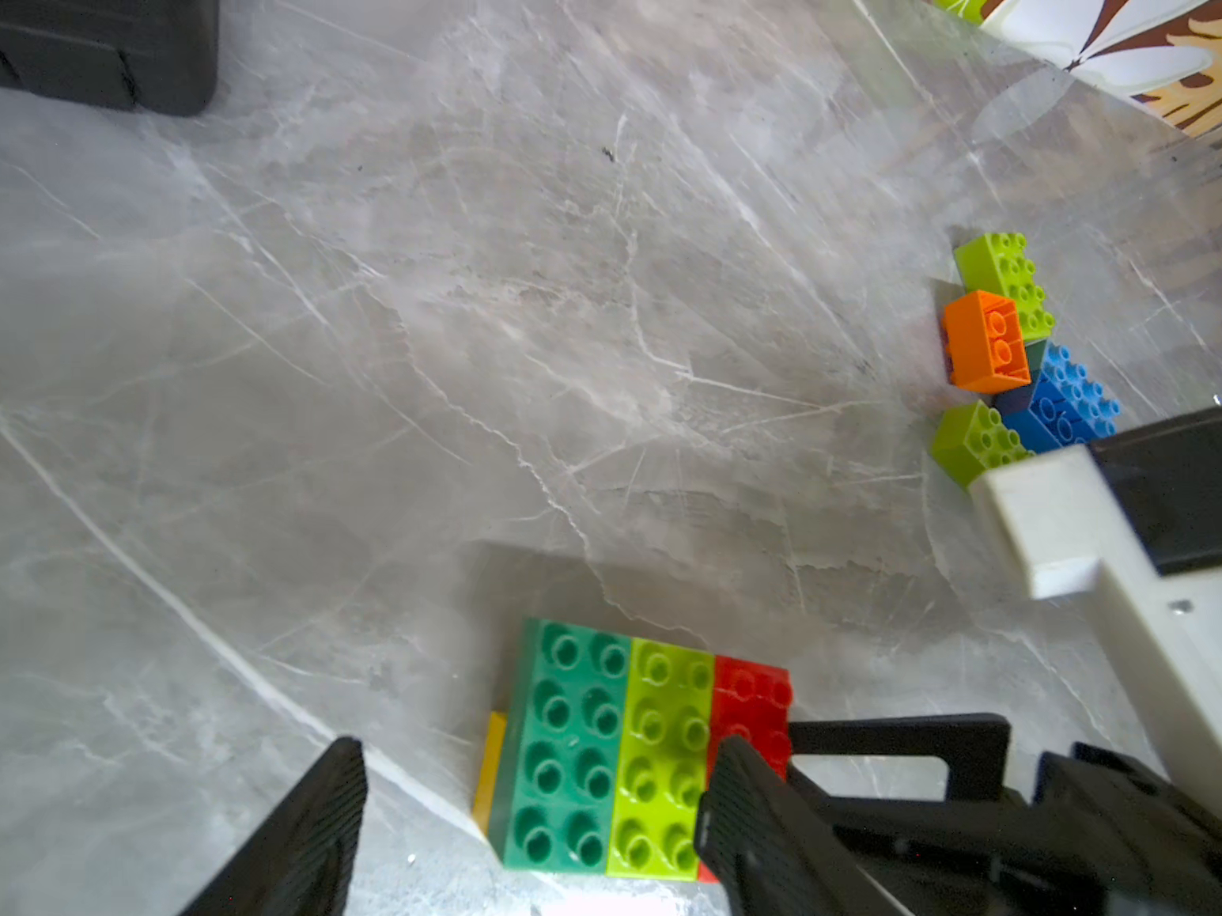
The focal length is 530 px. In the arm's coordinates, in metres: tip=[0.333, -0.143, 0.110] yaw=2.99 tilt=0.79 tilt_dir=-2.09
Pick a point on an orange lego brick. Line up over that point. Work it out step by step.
Orange lego brick: pixel (986, 350)
Spot straight below the gripper: (441, 697)
Error right in the image ~ 0.287 m
Error up in the image ~ 0.155 m
Image right, in the arm's axes = (cos(yaw), sin(yaw)) = (cos(2.99), sin(2.99)) = (-0.989, 0.151)
Image up, in the arm's axes = (-sin(yaw), cos(yaw)) = (-0.151, -0.989)
Move = error right * image right + error up * image up = 0.287 * (-0.989, 0.151) + 0.155 * (-0.151, -0.989) = (-0.307, -0.110) m
Goal = tip + move = (0.333, -0.143) + (-0.307, -0.110) = (0.026, -0.253) m
Distance to move = sqrt((-0.307)**2 + (-0.110)**2) = 0.326 m
Lined up already (within 0.02 m)? 0.326 >= 0.02, so no
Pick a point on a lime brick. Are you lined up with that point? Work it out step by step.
Lime brick: pixel (670, 694)
Spot straight below the gripper: (441, 697)
Error right in the image ~ 0.066 m
Error up in the image ~ 0.002 m
Image right, in the arm's axes = (cos(yaw), sin(yaw)) = (cos(2.99), sin(2.99)) = (-0.989, 0.151)
Image up, in the arm's axes = (-sin(yaw), cos(yaw)) = (-0.151, -0.989)
Move = error right * image right + error up * image up = 0.066 * (-0.989, 0.151) + 0.002 * (-0.151, -0.989) = (-0.066, 0.008) m
Goal = tip + move = (0.333, -0.143) + (-0.066, 0.008) = (0.267, -0.135) m
Distance to move = sqrt((-0.066)**2 + 0.008**2) = 0.066 m
Lined up (within 0.02 m)? 0.066 >= 0.02, so no
